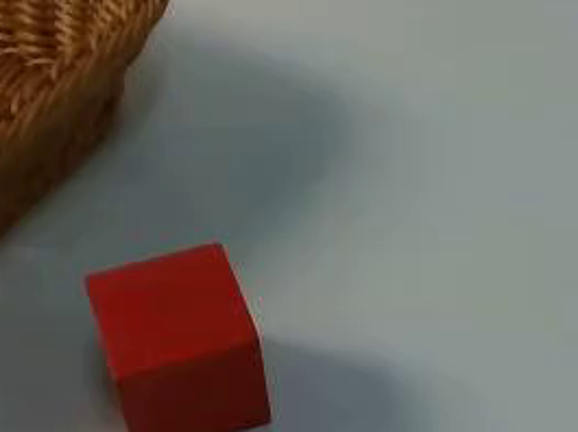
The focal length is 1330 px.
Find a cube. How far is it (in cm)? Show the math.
Pixel: (177, 330)
Edge pixels: (110, 369), (255, 326)
Size in pixels = √((255 - 110)² + (369 - 326)²) = 151 px
True size ≈ 4.8 cm
Distance = focal length × true size / size in pixels = 1330 × 4.8 / 151 = 42.3 cm
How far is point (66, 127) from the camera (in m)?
0.53
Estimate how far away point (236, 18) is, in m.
0.63
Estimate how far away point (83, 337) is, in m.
0.50
